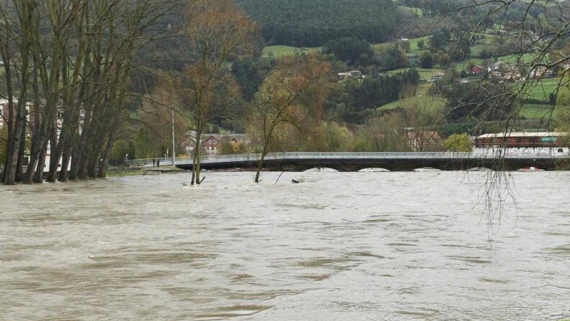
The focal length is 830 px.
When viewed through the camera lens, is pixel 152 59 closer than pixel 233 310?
No

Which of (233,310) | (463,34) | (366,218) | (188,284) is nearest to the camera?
(463,34)

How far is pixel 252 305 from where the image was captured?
11.7 meters

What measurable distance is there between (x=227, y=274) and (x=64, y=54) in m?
31.9

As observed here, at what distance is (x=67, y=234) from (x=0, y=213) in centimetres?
655

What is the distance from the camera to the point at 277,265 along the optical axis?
1563 centimetres

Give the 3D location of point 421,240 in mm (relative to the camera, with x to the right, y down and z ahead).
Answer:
(3241, 1892, 19654)

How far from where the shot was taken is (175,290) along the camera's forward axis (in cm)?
1288

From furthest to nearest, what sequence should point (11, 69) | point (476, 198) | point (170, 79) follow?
point (11, 69) → point (170, 79) → point (476, 198)

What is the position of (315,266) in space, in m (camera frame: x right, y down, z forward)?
(0.56, 1.97, 15.40)

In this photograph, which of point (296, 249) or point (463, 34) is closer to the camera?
point (463, 34)

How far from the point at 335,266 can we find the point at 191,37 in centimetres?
3222

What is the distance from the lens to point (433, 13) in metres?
10.2

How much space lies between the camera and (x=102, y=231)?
21.4m

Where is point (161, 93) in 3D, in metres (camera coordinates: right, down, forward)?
(-8.50, -4.63, 57.71)

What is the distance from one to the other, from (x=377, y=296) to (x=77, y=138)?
3835 cm

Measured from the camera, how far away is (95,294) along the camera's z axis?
12497 millimetres

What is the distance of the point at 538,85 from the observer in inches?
362

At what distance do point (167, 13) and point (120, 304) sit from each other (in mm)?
35542

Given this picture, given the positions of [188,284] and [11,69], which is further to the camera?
[11,69]

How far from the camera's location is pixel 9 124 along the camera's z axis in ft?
135

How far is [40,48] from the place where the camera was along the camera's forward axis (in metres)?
41.1

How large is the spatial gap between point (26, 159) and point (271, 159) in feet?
92.5
